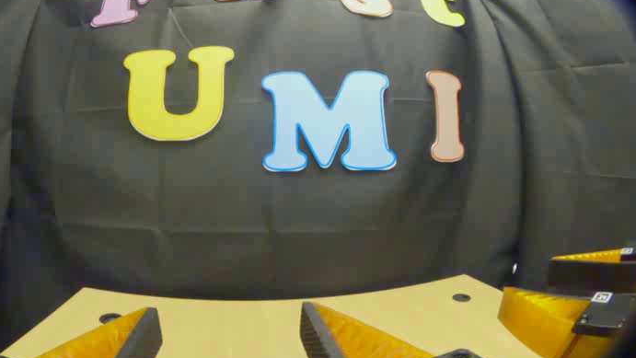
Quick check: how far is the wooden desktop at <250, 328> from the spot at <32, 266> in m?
Roughly 0.657 m

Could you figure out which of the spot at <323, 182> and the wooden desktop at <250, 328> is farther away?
The spot at <323, 182>

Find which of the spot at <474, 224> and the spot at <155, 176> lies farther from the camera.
The spot at <474, 224>

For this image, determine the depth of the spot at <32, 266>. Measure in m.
Roughly 0.493 m

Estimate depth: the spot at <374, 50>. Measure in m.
Roughly 0.713 m

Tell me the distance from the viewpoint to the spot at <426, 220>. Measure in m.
Roughly 0.753 m

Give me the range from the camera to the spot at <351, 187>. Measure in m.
Roughly 0.699 m

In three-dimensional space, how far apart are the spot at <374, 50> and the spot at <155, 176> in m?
Roughly 0.665 m

